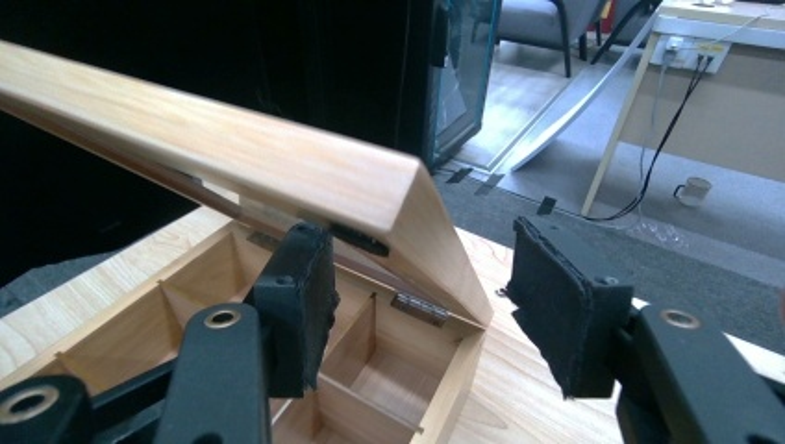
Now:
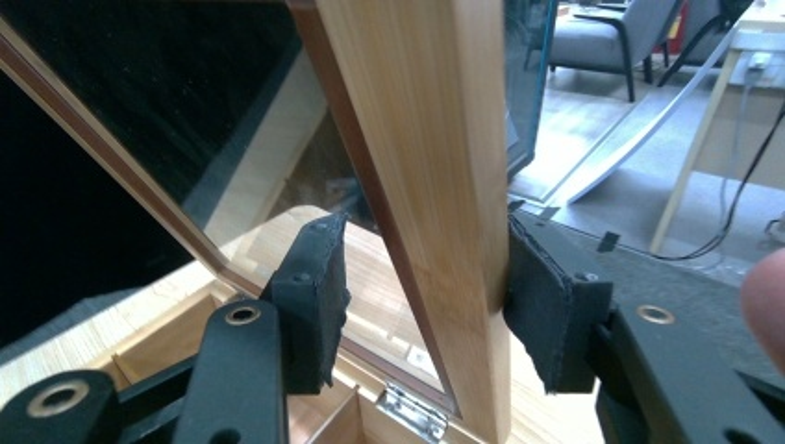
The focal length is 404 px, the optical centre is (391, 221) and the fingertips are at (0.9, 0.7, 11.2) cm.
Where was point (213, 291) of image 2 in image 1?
[233, 229]
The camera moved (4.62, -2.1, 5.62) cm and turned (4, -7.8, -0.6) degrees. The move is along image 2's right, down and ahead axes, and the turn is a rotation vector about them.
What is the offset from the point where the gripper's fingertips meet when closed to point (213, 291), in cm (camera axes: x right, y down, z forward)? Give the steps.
Same point in image 1: (233, 229)
Lens distortion: small
Without the rotation = (233, 229) rotated by (-4, 7.8, 0.6) degrees = (293, 255)
Parallax in x = 293 - 213 = 80 px
Pixels from centre = 293 - 391 = -98 px
Depth = (focal length · move right - pixels from centre · move ahead) / parallax = (404 · 4.62 - (-98) · 5.62) / 80 = (1866.48 - (-550.76)) / 80 = 2417.24 / 80 = 30.2 cm
Right of the camera = (x - centre x) · depth / focal length = (213 - 391) · 30.2 / 404 = -13.3 cm
Down from the camera = (y - centre y) · depth / focal length = (291 - 221) · 30.2 / 404 = 5.2 cm
Offset = (right, down, depth) - fingertips = (-13.3, 5.2, 30.2) - (0.9, 0.7, 11.2) = (-14.2, 4.5, 19.0) cm
Between the fingers? no
